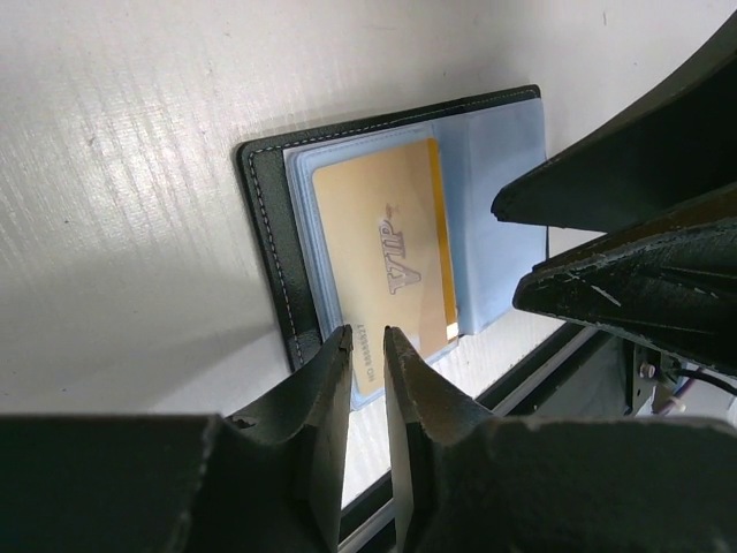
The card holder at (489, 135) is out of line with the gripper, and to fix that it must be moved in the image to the left.
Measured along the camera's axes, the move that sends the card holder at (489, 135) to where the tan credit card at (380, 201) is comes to 0.04 m left, 0.03 m down and 0.03 m back.
